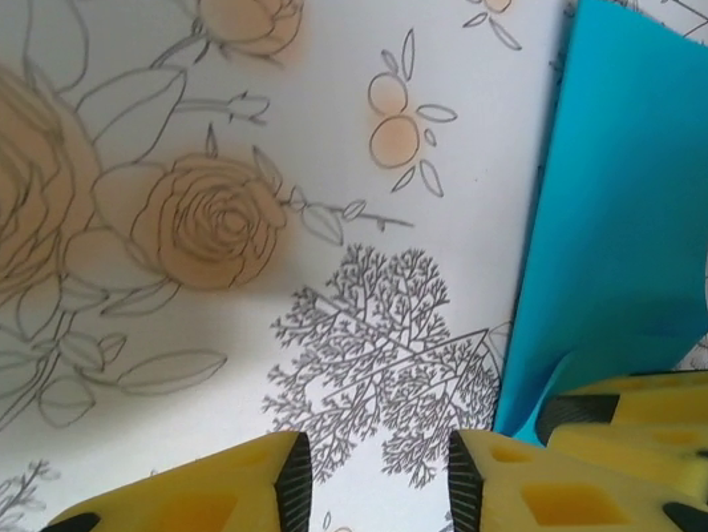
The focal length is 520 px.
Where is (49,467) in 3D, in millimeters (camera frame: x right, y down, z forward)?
(-57, 38, 97)

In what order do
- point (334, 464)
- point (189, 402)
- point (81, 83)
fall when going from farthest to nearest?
point (334, 464) → point (189, 402) → point (81, 83)

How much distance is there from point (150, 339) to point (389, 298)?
0.053m

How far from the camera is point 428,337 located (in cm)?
13.3

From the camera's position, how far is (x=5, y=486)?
0.311 feet

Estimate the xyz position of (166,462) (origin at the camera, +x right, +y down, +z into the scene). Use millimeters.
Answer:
(-38, 40, 107)

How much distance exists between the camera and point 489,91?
122 mm

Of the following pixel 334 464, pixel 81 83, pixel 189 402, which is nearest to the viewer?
pixel 81 83

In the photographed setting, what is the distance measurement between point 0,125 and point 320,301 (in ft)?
0.215

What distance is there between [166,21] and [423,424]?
11.1cm

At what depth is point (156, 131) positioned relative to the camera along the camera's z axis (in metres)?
0.092

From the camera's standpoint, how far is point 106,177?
90 mm

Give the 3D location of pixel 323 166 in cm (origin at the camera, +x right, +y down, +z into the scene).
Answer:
(-0.6, -2.1, 10.8)

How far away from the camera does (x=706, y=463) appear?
0.335 feet

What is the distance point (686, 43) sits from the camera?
0.149m

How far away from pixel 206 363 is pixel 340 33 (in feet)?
0.235

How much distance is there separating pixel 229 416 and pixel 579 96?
119 mm

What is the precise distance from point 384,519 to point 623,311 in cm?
10.1

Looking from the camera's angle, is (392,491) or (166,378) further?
(392,491)

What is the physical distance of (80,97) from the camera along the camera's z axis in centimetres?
8.5

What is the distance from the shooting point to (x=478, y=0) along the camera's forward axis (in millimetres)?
115

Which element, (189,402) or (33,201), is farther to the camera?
(189,402)

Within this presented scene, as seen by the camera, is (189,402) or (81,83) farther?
(189,402)
